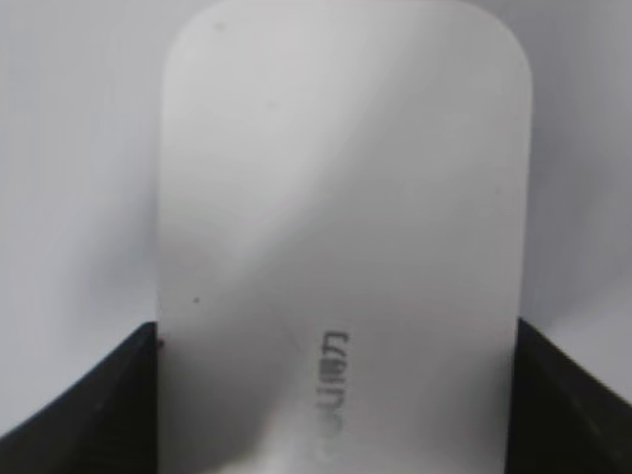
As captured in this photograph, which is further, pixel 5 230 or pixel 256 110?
pixel 5 230

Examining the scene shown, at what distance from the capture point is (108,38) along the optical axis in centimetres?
13.7

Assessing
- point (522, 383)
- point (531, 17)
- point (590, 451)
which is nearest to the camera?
point (590, 451)

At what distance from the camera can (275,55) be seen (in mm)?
99

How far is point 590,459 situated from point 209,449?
61 millimetres

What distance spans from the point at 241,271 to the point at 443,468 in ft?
0.156

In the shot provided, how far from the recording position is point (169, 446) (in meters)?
0.109

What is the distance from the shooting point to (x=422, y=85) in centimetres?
9.8

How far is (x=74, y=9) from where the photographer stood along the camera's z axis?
136mm

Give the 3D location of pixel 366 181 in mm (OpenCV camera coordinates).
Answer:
(8, -9, 100)

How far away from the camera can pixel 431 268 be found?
10.0 cm

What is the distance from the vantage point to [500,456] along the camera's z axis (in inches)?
4.12

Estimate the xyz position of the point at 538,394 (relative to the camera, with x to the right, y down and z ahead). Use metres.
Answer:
(0.034, 0.024, 0.094)

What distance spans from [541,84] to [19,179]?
0.118 metres

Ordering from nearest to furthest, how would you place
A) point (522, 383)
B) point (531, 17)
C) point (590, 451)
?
point (590, 451), point (522, 383), point (531, 17)

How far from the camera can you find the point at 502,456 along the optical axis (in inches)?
4.24

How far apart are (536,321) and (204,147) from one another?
0.089 metres

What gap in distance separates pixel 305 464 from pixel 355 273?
0.034 metres

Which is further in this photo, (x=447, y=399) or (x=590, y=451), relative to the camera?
(x=447, y=399)

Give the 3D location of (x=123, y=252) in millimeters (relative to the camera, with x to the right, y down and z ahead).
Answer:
(-44, 4, 145)

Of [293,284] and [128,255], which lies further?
[128,255]

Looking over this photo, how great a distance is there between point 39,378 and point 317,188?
9.2 centimetres

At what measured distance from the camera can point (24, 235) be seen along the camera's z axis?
5.70 inches
